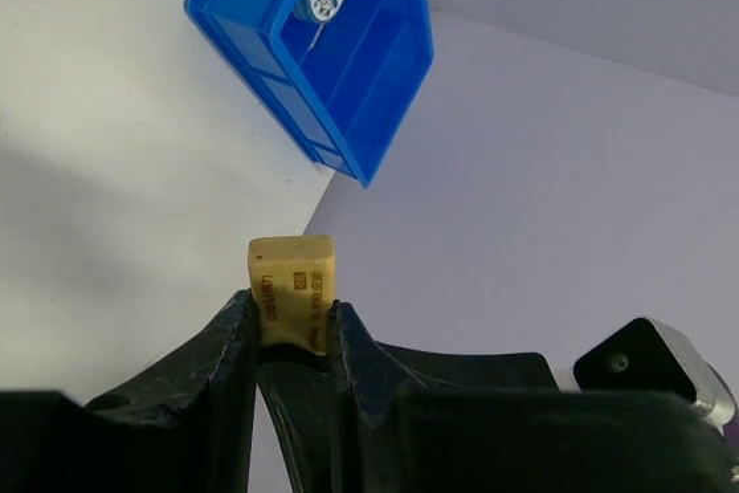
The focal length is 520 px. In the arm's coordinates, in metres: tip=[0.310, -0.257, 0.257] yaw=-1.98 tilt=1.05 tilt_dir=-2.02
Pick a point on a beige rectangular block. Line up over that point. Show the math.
Beige rectangular block: pixel (289, 288)
Where the gripper would land: (294, 308)
Offset right in the picture: about -0.004 m
Offset up in the picture: about 0.016 m
Picture right, in the arm's axes = (cos(yaw), sin(yaw)) = (cos(-1.98), sin(-1.98)) = (-0.398, -0.917)
Picture up, in the arm's axes = (-sin(yaw), cos(yaw)) = (0.917, -0.398)
Move = offset right * picture right + offset up * picture up = -0.004 * (-0.398, -0.917) + 0.016 * (0.917, -0.398) = (0.016, -0.003) m
Goal = tip + move = (0.310, -0.257) + (0.016, -0.003) = (0.326, -0.260) m
Distance to move = sqrt(0.016^2 + (-0.003)^2) = 0.016 m
Lined up already (within 0.02 m)? 0.016 < 0.02, so yes
